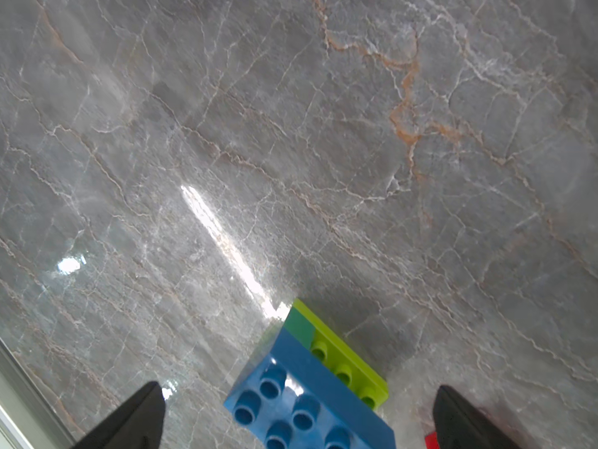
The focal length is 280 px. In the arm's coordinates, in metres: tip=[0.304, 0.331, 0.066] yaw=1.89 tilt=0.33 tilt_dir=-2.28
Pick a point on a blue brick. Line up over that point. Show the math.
Blue brick: at (314, 426)
Going straight down, the gripper lands at: (300, 384)
Offset right in the picture ≈ 0.006 m
Offset up in the picture ≈ -0.014 m
Picture right, in the arm's axes = (cos(yaw), sin(yaw)) = (cos(1.89), sin(1.89)) = (-0.314, 0.949)
Picture up, in the arm's axes = (-sin(yaw), cos(yaw)) = (-0.949, -0.314)
Move = offset right × picture right + offset up × picture up = 0.006 × (-0.314, 0.949) + (-0.014) × (-0.949, -0.314) = (0.011, 0.010) m
Target = tip + move = (0.304, 0.331) + (0.011, 0.010) = (0.315, 0.341) m
Length of the move = √(0.011² + 0.010²) = 0.015 m
Lined up to begin with (within 0.02 m)? 0.015 < 0.02, so yes
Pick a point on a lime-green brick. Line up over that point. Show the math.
Lime-green brick: at (328, 348)
Going straight down, the gripper lands at: (300, 384)
Offset right in the picture ≈ 0.008 m
Offset up in the picture ≈ -0.007 m, ignoring height (the point only appears above the landing spot because of the viewpoint)
Picture right, in the arm's axes = (cos(yaw), sin(yaw)) = (cos(1.89), sin(1.89)) = (-0.314, 0.949)
Picture up, in the arm's axes = (-sin(yaw), cos(yaw)) = (-0.949, -0.314)
Move = offset right × picture right + offset up × picture up = 0.008 × (-0.314, 0.949) + (-0.007) × (-0.949, -0.314) = (0.004, 0.010) m
Target = tip + move = (0.304, 0.331) + (0.004, 0.010) = (0.308, 0.341) m
Length of the move = √(0.004² + 0.010²) = 0.011 m
Lined up to begin with (within 0.02 m)? 0.011 < 0.02, so yes
